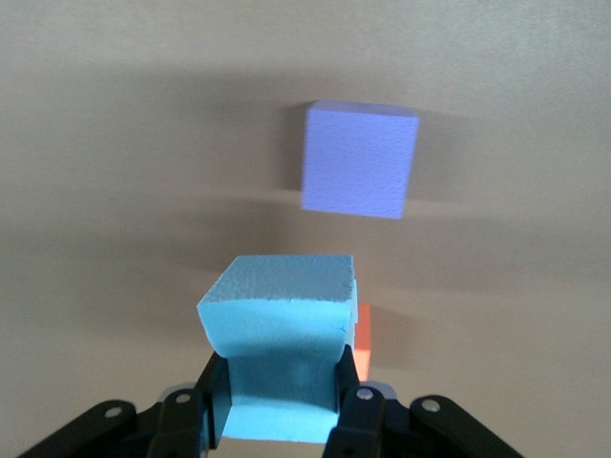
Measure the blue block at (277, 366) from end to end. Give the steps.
Actual size ≈ 8.1 cm
Opposite edges: (277, 255), (277, 439)
Size in pixels = 439 - 255 = 184 px
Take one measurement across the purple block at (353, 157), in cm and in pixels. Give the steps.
Actual size ≈ 6.1 cm
Opposite edges: (304, 153), (411, 163)
Size in pixels = √((411 - 304)² + (163 - 153)²) = 107 px
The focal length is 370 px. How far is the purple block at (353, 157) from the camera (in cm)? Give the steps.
Distance from the camera = focal length · actual size / size in pixels = 370 · 6.1 / 107 = 21.1 cm
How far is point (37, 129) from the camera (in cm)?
29.8
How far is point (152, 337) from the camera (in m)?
0.380
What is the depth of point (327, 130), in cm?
20.9
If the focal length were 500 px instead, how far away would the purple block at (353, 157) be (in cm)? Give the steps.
Distance from the camera = focal length · actual size / size in pixels = 500 · 6.1 / 107 = 28.5 cm
